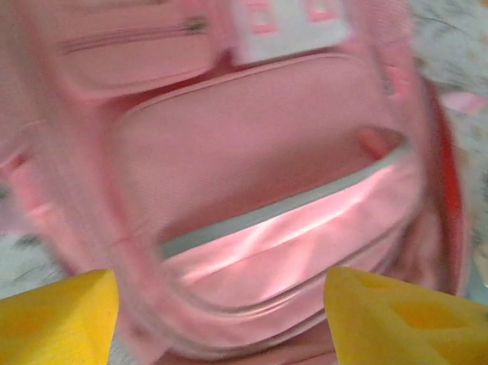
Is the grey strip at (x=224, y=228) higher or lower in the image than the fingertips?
higher
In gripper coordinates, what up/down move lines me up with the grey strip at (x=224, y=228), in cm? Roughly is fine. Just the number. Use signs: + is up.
-5
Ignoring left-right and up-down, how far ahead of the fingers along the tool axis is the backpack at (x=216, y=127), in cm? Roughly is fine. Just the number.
14
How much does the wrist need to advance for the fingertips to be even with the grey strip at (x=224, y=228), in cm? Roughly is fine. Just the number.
9
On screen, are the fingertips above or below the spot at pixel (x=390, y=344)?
above
